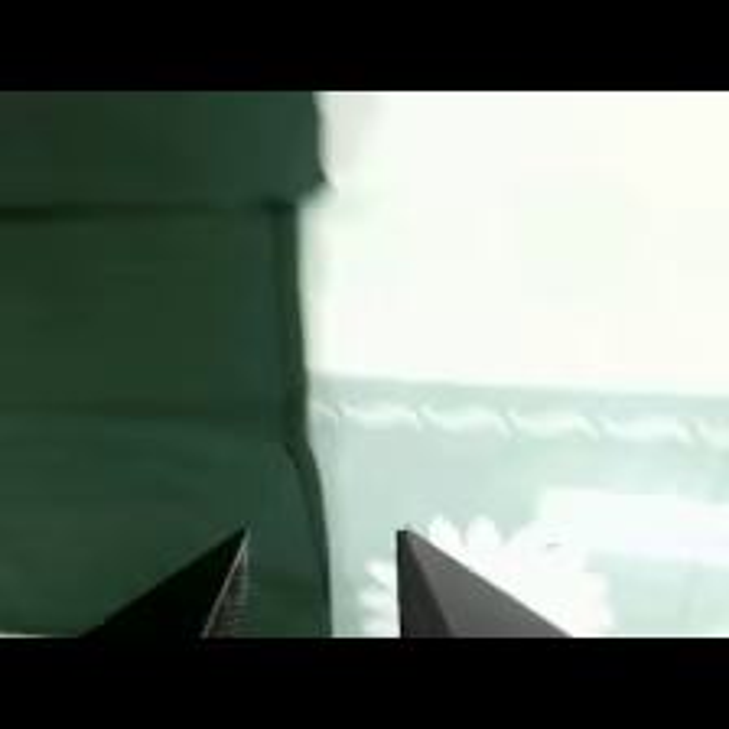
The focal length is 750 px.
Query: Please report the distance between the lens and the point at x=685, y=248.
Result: 27.2 centimetres
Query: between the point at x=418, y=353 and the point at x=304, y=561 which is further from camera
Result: the point at x=304, y=561
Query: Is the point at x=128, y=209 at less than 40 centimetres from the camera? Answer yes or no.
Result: yes
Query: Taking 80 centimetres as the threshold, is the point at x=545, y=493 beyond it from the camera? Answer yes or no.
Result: no
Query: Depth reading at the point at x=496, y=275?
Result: 29.0 centimetres
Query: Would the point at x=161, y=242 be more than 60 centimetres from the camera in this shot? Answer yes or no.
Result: no
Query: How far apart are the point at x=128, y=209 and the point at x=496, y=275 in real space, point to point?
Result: 15.0 centimetres
